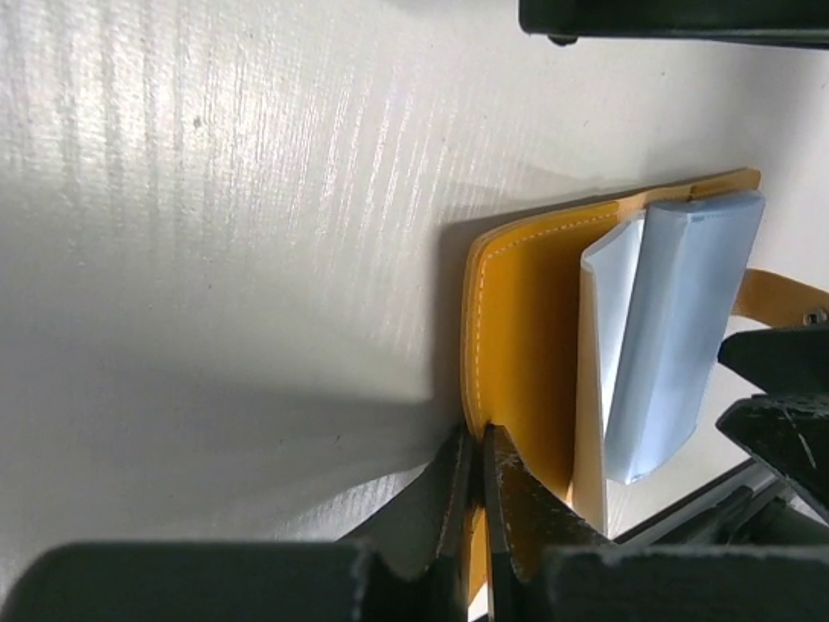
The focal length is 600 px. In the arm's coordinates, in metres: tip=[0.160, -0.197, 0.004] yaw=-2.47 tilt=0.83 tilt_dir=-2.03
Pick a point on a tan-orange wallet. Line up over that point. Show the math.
Tan-orange wallet: pixel (518, 369)
Spot straight below the gripper: (472, 430)
Error right in the image ≈ 0.009 m
Error up in the image ≈ 0.017 m
Image right, in the arm's axes = (cos(yaw), sin(yaw)) = (cos(-2.47), sin(-2.47)) = (-0.783, -0.622)
Image up, in the arm's axes = (-sin(yaw), cos(yaw)) = (0.622, -0.783)
Move = error right · image right + error up · image up = 0.009 · (-0.783, -0.622) + 0.017 · (0.622, -0.783) = (0.004, -0.019) m
Goal = tip + move = (0.160, -0.197) + (0.004, -0.019) = (0.164, -0.216) m
Length of the move = √(0.004² + (-0.019)²) = 0.019 m
Lined up before moving (within 0.02 m)? 0.019 < 0.02, so yes
